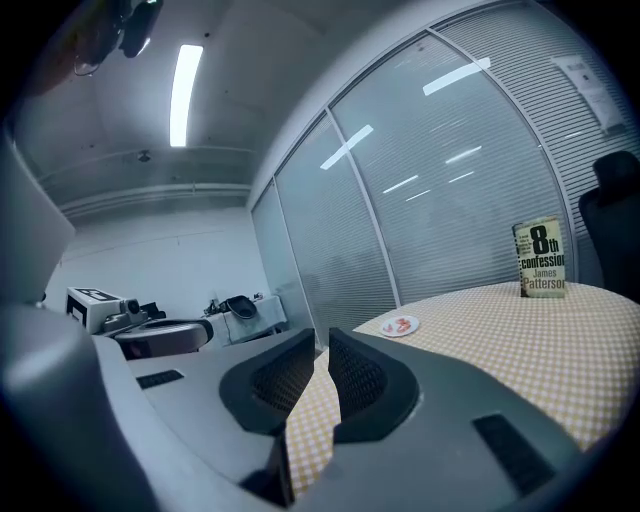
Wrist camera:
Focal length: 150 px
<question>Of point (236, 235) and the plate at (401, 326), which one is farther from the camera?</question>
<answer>point (236, 235)</answer>
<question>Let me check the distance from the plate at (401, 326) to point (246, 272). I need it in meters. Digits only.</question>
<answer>2.48</answer>
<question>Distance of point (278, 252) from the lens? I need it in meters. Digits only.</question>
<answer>2.01</answer>
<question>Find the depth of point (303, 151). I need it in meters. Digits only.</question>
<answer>1.34</answer>
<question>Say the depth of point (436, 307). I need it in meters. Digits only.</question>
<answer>0.54</answer>
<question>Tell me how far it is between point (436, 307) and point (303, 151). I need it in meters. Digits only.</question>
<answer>1.64</answer>
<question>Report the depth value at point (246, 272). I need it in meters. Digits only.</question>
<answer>2.41</answer>
